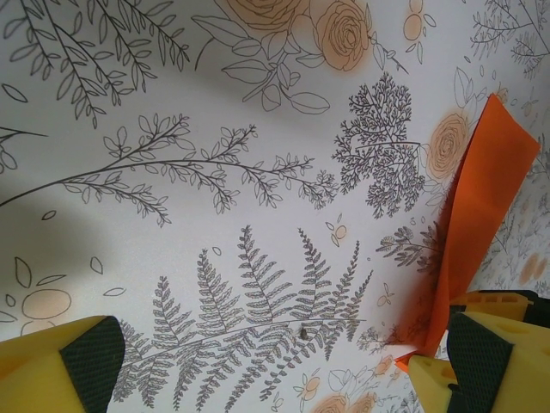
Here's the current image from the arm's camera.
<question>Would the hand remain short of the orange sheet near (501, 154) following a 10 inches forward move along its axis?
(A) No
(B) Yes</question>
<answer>A</answer>
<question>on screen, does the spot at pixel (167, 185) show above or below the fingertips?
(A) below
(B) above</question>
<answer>B</answer>
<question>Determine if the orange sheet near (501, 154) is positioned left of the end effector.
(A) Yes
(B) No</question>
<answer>B</answer>
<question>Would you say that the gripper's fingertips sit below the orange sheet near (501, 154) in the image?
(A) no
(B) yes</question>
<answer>B</answer>
